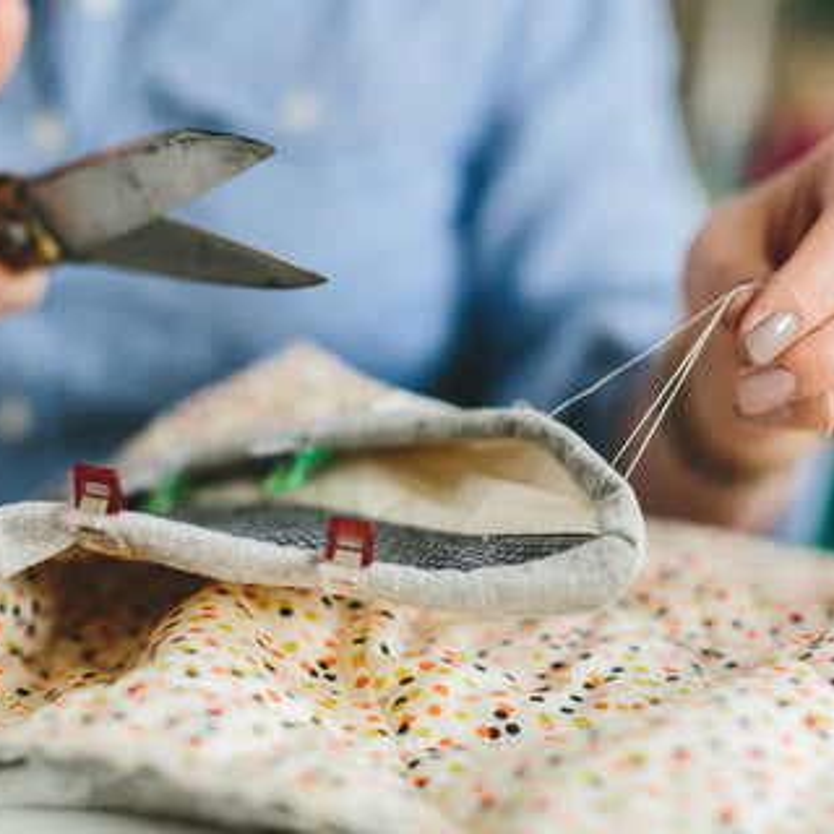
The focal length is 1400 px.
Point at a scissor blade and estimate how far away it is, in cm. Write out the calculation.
Pixel: (134, 183)
Endpoints: (40, 217), (259, 142)
Apparent span = √((259 - 40)² + (217 - 142)²) = 231 px
True span ≈ 6.3 cm
Depth = focal length · true span / apparent span = 1400 · 6.3 / 231 = 38.2 cm
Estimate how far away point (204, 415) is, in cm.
51.3
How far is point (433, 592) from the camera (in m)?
0.32
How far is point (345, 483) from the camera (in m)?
0.42
